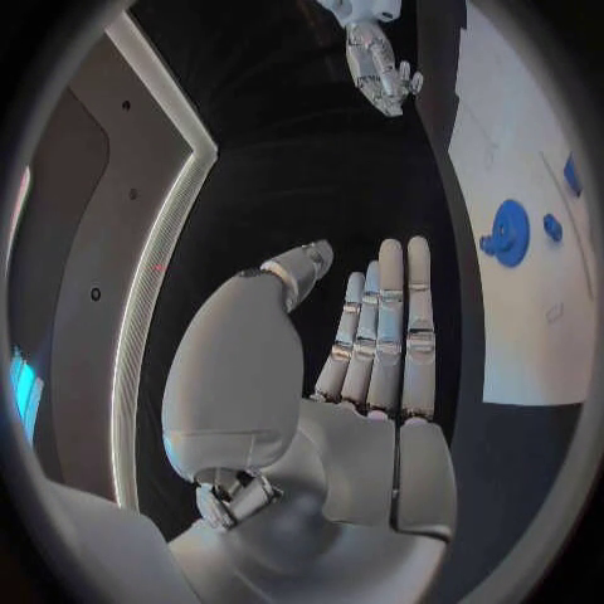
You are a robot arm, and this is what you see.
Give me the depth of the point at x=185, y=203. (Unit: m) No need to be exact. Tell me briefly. The point at x=185, y=203 sits about 1.11 metres away.
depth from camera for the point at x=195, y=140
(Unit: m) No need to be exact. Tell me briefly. Somewhere near 1.06 metres.
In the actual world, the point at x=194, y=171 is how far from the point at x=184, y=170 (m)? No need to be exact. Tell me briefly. Somewhere around 0.09 metres.
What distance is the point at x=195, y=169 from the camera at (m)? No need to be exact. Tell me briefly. Somewhere near 1.11 metres.
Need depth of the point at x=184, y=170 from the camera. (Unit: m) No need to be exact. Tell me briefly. The camera is 1.05 metres from the point at x=184, y=170.
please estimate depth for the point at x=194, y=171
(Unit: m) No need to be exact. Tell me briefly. 1.10 metres or so.
